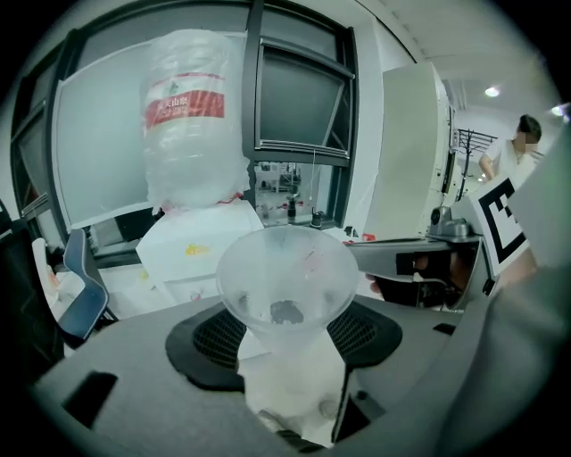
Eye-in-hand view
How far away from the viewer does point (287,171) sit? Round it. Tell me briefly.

Seen from the camera, point (287,171) lies at a depth of 123 cm.

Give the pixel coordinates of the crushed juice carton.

I can't tell, because I don't see any crushed juice carton.

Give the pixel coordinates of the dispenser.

(209,241)

